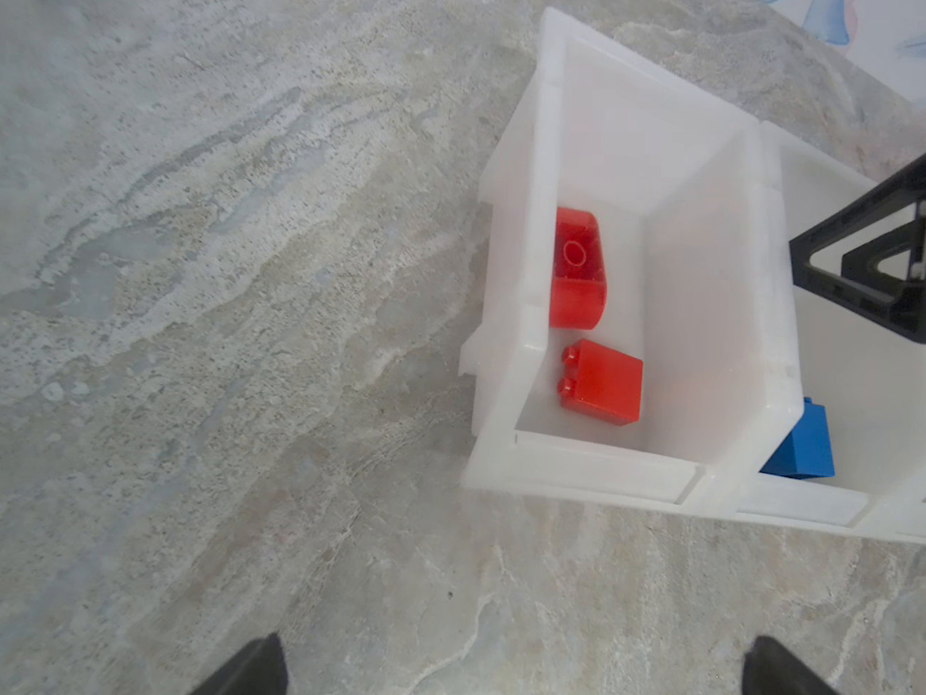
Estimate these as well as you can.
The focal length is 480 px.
Swiping on a touchscreen showing this image from the red lego at (602, 375) straight over to the blue lego at (802, 458), would the swipe go left or right?
Answer:
right
To separate the blue lego at (802, 458) from the gripper, is it good advice to move the blue lego at (802, 458) toward the camera image's right?
Answer:
yes
